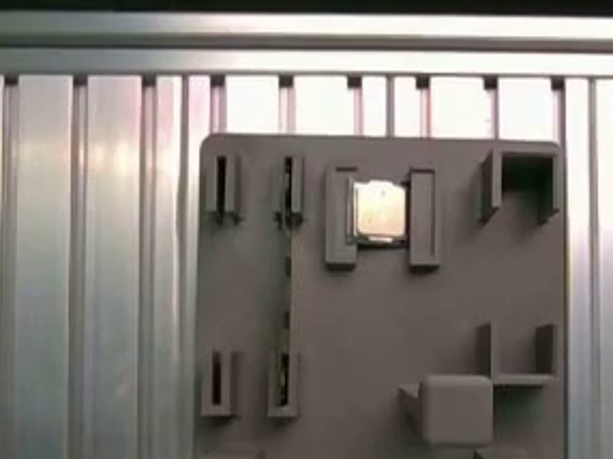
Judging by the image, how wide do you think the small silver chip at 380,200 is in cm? 3.0
